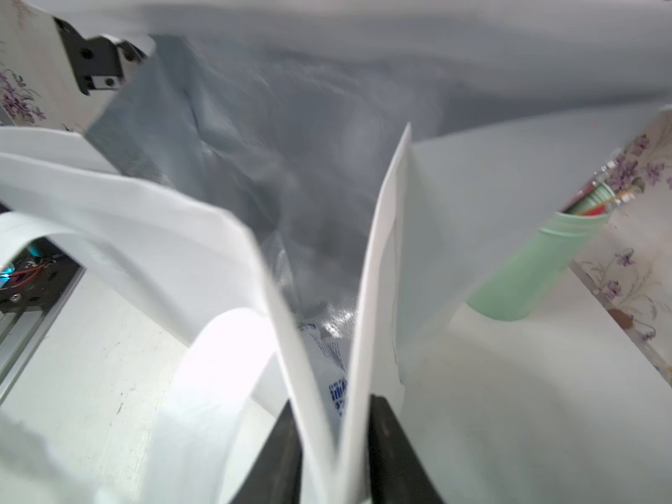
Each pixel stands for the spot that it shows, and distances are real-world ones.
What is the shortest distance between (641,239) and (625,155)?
4.33 inches

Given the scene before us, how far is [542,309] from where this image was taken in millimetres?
377

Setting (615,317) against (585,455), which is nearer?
(585,455)

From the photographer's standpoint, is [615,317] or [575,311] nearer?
[575,311]

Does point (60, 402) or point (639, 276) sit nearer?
point (60, 402)

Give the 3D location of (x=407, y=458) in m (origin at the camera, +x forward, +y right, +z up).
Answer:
(0.067, 0.017, -0.045)

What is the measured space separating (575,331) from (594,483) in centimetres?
15.8

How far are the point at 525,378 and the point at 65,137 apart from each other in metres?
0.414

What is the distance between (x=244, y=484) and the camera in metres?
0.064

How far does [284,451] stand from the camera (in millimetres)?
71

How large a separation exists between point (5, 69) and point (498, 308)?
92.5 cm

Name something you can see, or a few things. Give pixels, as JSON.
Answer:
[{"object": "delivery bag", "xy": [471, 183]}]

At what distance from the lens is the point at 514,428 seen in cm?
28.3

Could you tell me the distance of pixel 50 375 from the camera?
300mm

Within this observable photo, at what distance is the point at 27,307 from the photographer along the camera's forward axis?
342mm

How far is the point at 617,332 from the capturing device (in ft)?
1.176

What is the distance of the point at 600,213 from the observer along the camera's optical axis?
26.1 centimetres

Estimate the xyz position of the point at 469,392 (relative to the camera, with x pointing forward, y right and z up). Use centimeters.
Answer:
(30.4, 14.1, -14.0)
